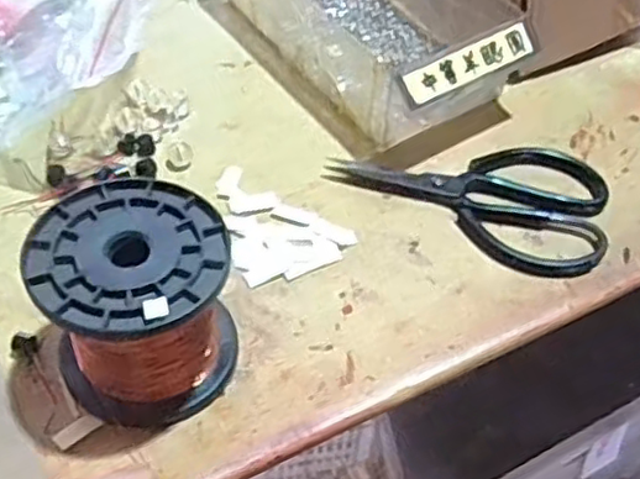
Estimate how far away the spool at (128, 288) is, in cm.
41.6
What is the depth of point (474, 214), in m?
0.532
